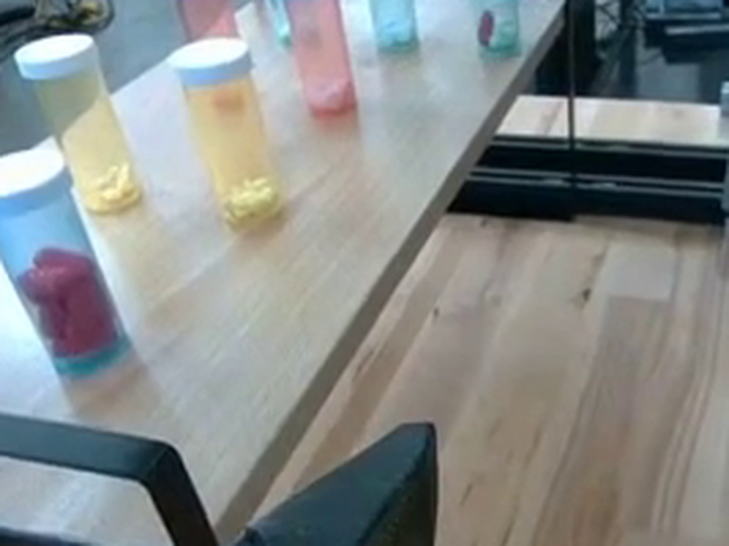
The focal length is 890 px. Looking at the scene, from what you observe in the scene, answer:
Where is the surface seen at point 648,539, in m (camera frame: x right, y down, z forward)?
(0.118, 0.111, 0.350)

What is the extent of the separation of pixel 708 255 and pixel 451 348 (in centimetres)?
17.0

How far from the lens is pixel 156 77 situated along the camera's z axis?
0.476m

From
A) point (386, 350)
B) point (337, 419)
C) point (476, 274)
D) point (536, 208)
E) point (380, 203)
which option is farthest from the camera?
point (536, 208)

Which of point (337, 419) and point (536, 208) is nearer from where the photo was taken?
point (337, 419)

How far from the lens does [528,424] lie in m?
0.420

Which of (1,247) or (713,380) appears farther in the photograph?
(713,380)

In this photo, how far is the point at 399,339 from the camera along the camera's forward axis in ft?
1.627

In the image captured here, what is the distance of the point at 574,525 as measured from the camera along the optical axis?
36.4cm

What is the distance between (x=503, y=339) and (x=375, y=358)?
0.230 feet

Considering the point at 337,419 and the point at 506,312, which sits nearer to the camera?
the point at 337,419

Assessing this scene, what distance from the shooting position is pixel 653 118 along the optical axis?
25.70 inches

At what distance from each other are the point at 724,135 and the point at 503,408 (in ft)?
1.027

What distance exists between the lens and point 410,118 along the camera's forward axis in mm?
390

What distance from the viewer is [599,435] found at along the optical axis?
0.405 m

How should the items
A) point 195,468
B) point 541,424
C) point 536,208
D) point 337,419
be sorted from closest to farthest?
point 195,468 → point 541,424 → point 337,419 → point 536,208

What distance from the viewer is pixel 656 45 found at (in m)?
2.385

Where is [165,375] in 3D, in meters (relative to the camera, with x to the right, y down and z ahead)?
(-0.055, 0.030, 0.269)

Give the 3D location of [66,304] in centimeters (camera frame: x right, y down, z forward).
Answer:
(-8.1, 0.9, 26.7)

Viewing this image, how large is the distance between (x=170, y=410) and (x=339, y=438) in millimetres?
194

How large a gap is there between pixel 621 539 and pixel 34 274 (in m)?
0.241

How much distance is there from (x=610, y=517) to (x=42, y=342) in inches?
9.00

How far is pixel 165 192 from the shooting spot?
36.7 cm
